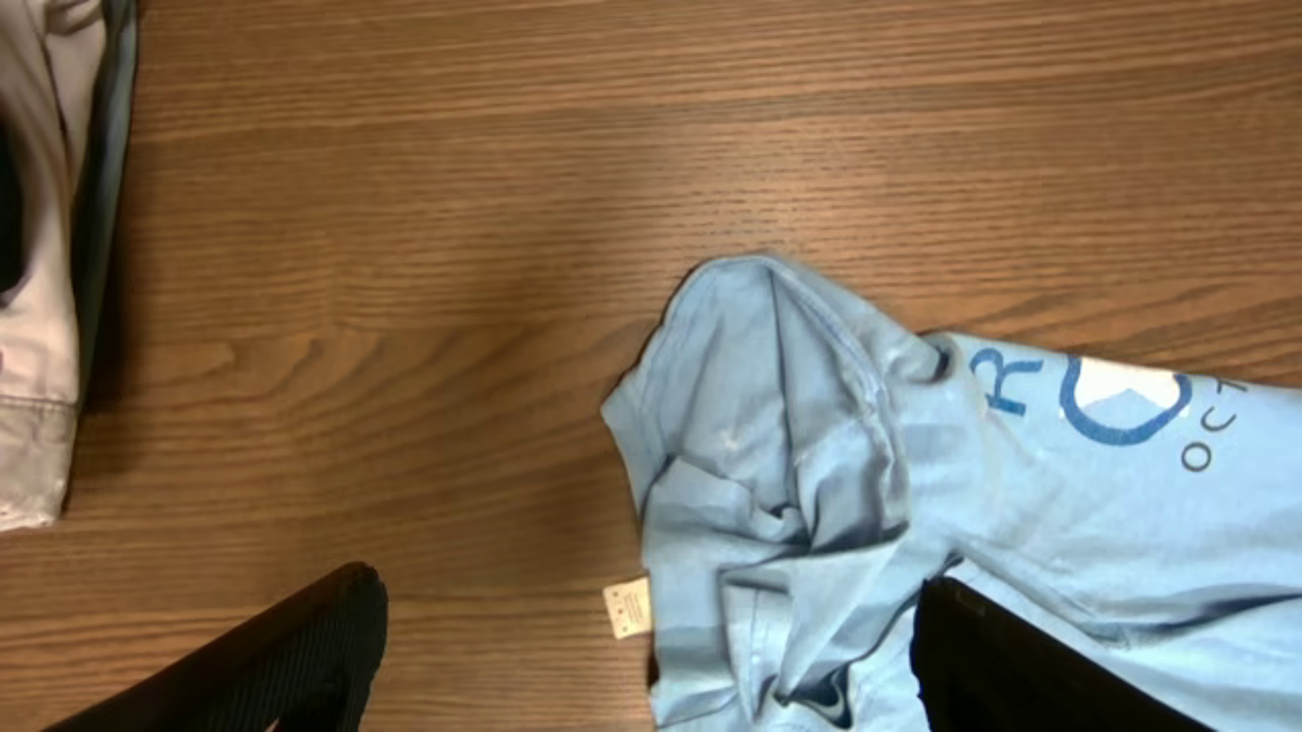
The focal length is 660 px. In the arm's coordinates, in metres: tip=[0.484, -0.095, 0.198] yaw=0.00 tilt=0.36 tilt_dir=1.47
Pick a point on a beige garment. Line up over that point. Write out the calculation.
Beige garment: at (33, 342)
Where the gripper would land: (635, 400)
Offset right in the picture: about -0.213 m
Offset up in the picture: about 0.027 m
Picture right, in the arm's axes = (cos(yaw), sin(yaw)) = (cos(0.00), sin(0.00)) = (1.000, 0.000)
Picture up, in the arm's axes = (-sin(yaw), cos(yaw)) = (0.000, 1.000)
Move = offset right * picture right + offset up * picture up = -0.213 * (1.000, 0.000) + 0.027 * (0.000, 1.000) = (-0.213, 0.027) m
Target = tip + move = (0.484, -0.095) + (-0.213, 0.027) = (0.271, -0.068) m
Length of the move = sqrt((-0.213)^2 + 0.027^2) = 0.215 m
Lined up before moving (within 0.02 m)? 0.215 >= 0.02, so no
